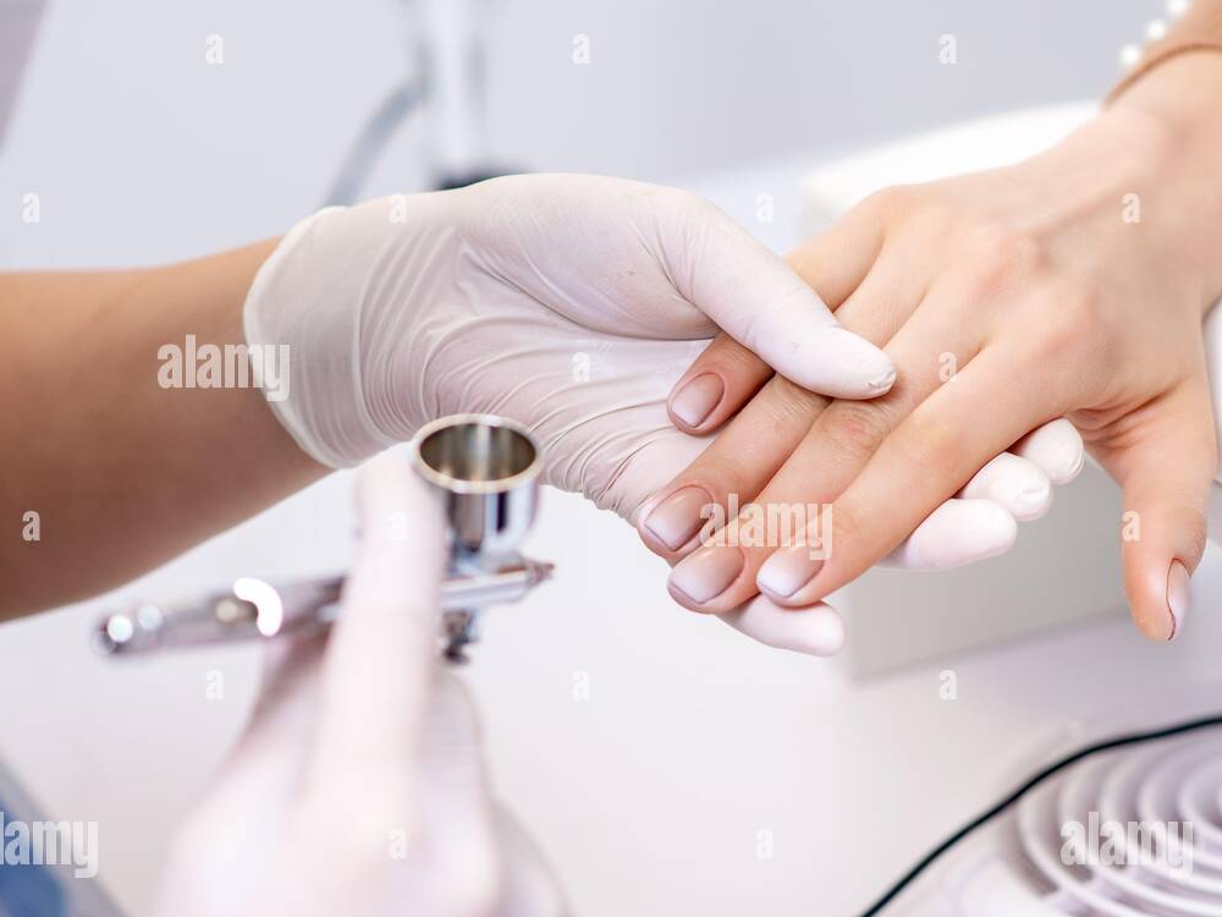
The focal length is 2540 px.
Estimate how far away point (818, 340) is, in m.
0.70
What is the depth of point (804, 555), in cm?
68.1
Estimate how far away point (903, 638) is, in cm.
91.8
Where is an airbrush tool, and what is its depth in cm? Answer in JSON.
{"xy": [475, 554], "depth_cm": 54.5}
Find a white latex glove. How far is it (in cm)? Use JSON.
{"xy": [581, 347], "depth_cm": 72.0}
